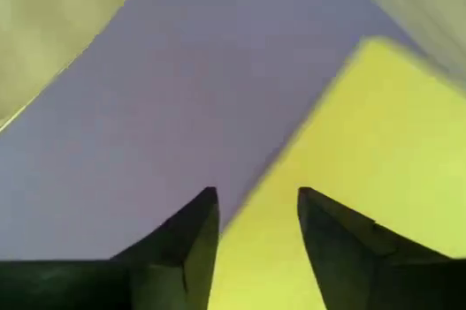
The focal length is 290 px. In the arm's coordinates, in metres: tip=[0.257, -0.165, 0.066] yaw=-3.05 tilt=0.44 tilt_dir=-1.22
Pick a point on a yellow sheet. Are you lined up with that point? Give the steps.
Yellow sheet: pixel (399, 147)
Going straight down, the gripper lands at: (268, 188)
Offset right in the image ≈ 0.083 m
Offset up in the image ≈ 0.026 m
Image right, in the arm's axes = (cos(yaw), sin(yaw)) = (cos(-3.05), sin(-3.05)) = (-0.996, -0.091)
Image up, in the arm's axes = (-sin(yaw), cos(yaw)) = (0.091, -0.996)
Move = offset right × image right + offset up × image up = 0.083 × (-0.996, -0.091) + 0.026 × (0.091, -0.996) = (-0.080, -0.033) m
Target = tip + move = (0.257, -0.165) + (-0.080, -0.033) = (0.177, -0.198) m
Length of the move = √((-0.080)² + (-0.033)²) = 0.087 m
Lined up (within 0.02 m)? 0.087 ≥ 0.02, so no
